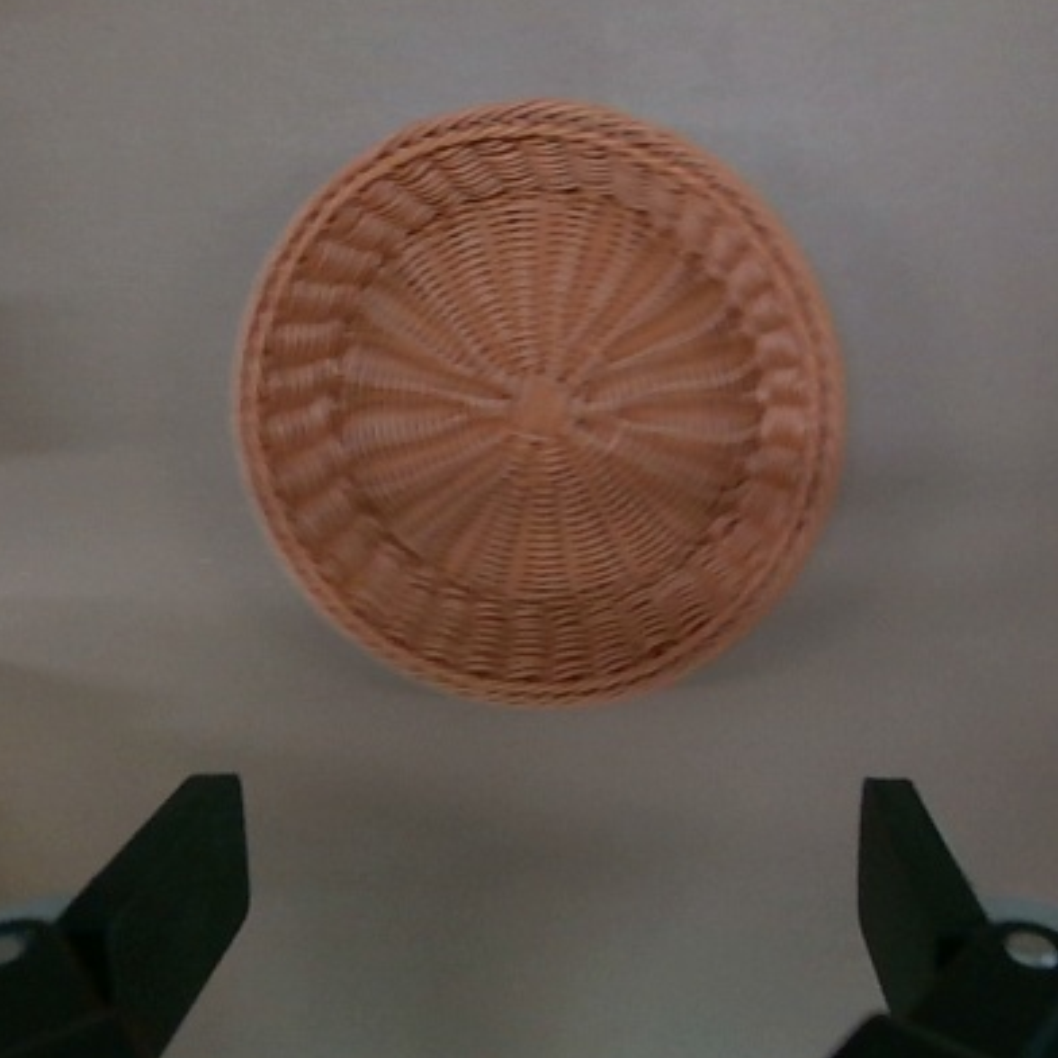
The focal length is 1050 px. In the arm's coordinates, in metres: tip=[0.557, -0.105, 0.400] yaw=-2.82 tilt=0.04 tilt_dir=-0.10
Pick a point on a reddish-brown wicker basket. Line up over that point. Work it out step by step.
Reddish-brown wicker basket: at (538, 398)
Spot straight below the gripper: (638, 445)
Offset right in the picture ≈ -0.052 m
Offset up in the picture ≈ 0.026 m
Picture right, in the arm's axes = (cos(yaw), sin(yaw)) = (cos(-2.82), sin(-2.82)) = (-0.949, -0.316)
Picture up, in the arm's axes = (-sin(yaw), cos(yaw)) = (0.316, -0.949)
Move = offset right * picture right + offset up * picture up = -0.052 * (-0.949, -0.316) + 0.026 * (0.316, -0.949) = (0.058, -0.008) m
Goal = tip + move = (0.557, -0.105) + (0.058, -0.008) = (0.615, -0.113) m
Length of the move = sqrt(0.058^2 + (-0.008)^2) = 0.059 m
Already lined up (within 0.02 m)? 0.059 >= 0.02, so no
